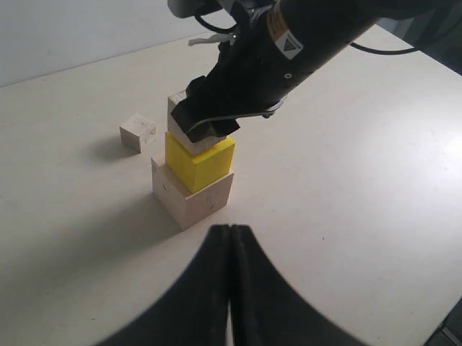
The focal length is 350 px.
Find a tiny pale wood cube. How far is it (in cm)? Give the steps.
Position in the image: (138, 131)
Edges: (125, 145), (148, 120)
Size in pixels = √((148 − 125)² + (145 − 120)²) = 34 px
Real size ≈ 5.6 cm
Depth = focal length × real size / size in pixels = 350 × 5.6 / 34 = 57.6 cm
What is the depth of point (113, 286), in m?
0.429
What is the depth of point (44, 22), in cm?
60.1
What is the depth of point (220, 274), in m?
0.085
